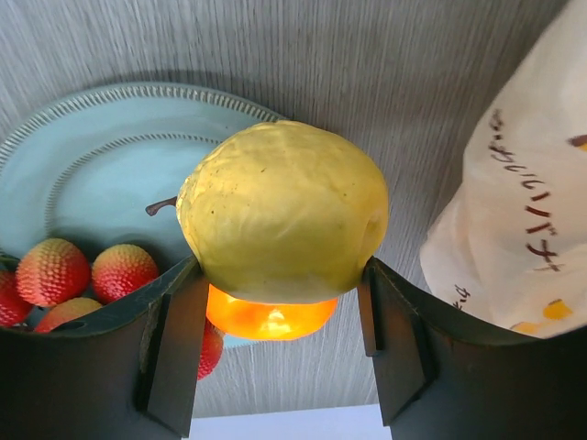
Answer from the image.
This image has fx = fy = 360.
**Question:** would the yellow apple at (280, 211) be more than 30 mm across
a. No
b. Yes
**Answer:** b

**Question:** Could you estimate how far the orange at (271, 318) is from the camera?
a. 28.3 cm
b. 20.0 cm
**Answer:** b

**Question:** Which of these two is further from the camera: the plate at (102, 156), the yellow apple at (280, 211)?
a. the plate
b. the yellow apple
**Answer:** a

